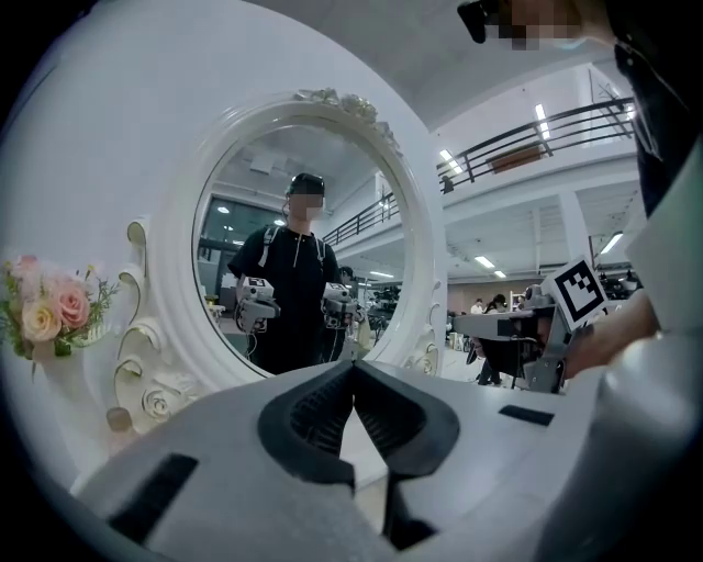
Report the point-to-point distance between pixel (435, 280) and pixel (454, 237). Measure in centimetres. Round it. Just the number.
339
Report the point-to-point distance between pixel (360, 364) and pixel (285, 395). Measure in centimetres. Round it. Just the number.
5
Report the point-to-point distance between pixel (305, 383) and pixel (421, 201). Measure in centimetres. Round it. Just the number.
48
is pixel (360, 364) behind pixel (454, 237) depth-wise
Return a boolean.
False
